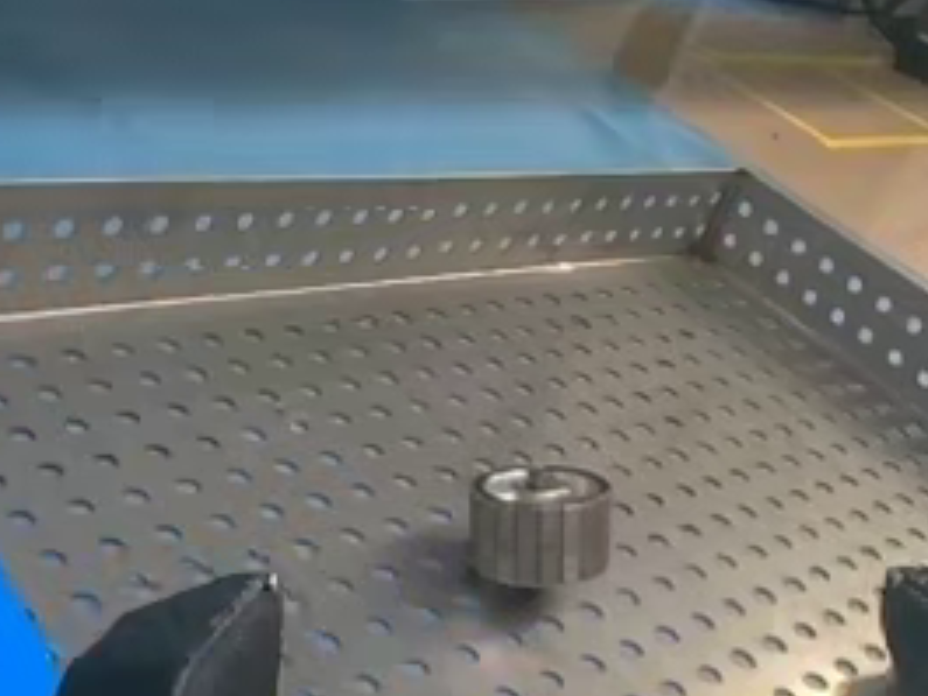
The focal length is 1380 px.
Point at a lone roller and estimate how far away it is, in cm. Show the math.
Pixel: (537, 526)
Opposite edges: (471, 531), (611, 531)
Size in the image = 611 − 471 = 140 px
Actual size ≈ 3.4 cm
Depth = focal length × actual size / size in the image = 1380 × 3.4 / 140 = 33.5 cm
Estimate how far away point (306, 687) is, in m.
0.286
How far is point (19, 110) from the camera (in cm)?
45.2
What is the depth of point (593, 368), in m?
0.450
